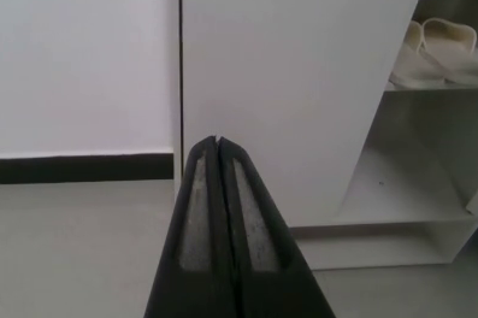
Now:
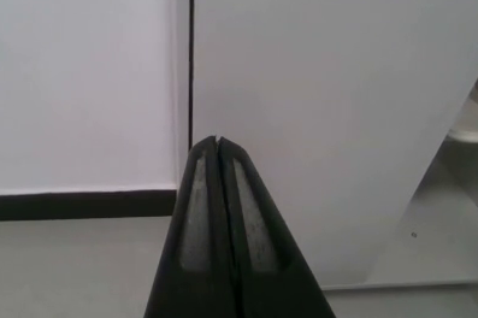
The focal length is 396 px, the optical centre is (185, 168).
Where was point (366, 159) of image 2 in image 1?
[326, 96]
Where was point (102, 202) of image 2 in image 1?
[107, 165]
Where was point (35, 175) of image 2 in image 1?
[47, 139]
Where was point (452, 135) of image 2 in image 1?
[400, 84]
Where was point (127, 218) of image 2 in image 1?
[129, 180]
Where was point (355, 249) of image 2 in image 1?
[324, 183]
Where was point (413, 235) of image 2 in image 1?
[380, 183]
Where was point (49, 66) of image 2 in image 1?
[62, 37]
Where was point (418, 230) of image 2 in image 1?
[385, 179]
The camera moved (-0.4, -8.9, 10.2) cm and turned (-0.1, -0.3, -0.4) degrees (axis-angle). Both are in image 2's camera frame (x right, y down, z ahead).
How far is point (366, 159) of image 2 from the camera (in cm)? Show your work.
Same point in image 1: (326, 96)
Lens distortion: small
Corrected for the turn = (326, 96) rotated by (0.1, 0.3, 0.4) degrees = (329, 96)
Disparity in y = 96 − 159 = -63 px
Pixels from centre = 96 − 168 = -72 px
Depth = (focal length × move down − pixels from centre × move ahead) / disparity = (396 × (-8.9) − (-72) × 10.2) / (-63) = (-3524.4 − (-734.4)) / (-63) = -2790 / (-63) = 44.3 cm
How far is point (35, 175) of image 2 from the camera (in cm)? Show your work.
Same point in image 1: (47, 139)
Lens distortion: small
Corrected for the turn = (47, 139) rotated by (0.1, 0.3, 0.4) degrees = (50, 137)
Disparity in y = 137 − 175 = -38 px
Pixels from centre = 137 − 168 = -31 px
Depth = (focal length × move down − pixels from centre × move ahead) / disparity = (396 × (-8.9) − (-31) × 10.2) / (-38) = (-3524.4 − (-316.2)) / (-38) = -3208.2 / (-38) = 84.4 cm
